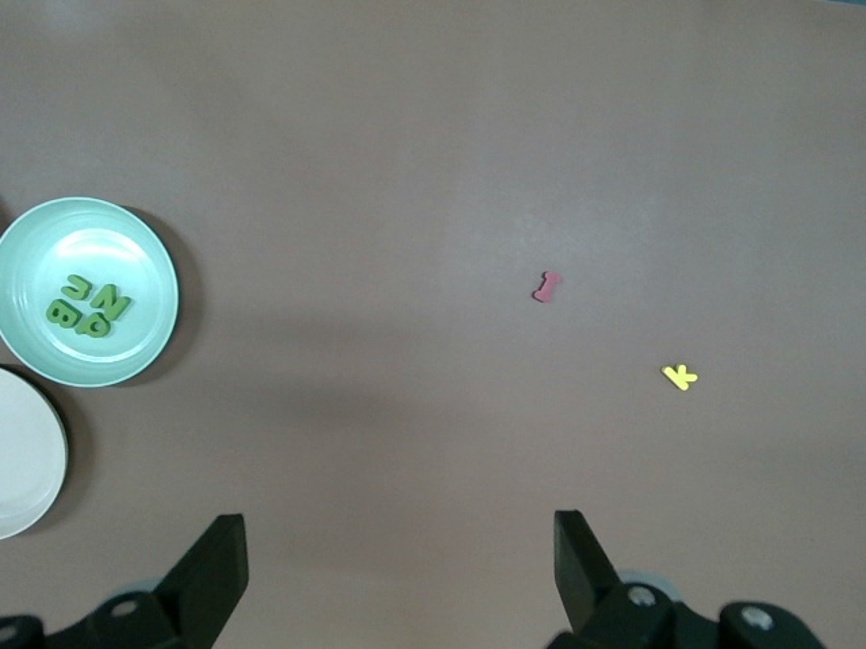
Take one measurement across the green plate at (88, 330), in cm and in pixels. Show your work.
Real size: about 19.7 cm
Edge pixels: (89, 199), (89, 386)
Size in pixels = 386 - 199 = 187 px
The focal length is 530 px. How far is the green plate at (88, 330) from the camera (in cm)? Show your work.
Depth = focal length * real size / size in pixels = 530 * 19.7 / 187 = 55.8 cm
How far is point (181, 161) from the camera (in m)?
0.556
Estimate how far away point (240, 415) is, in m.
0.581
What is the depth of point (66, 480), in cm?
58.8
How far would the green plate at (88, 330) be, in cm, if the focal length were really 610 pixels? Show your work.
Depth = focal length * real size / size in pixels = 610 * 19.7 / 187 = 64.3 cm
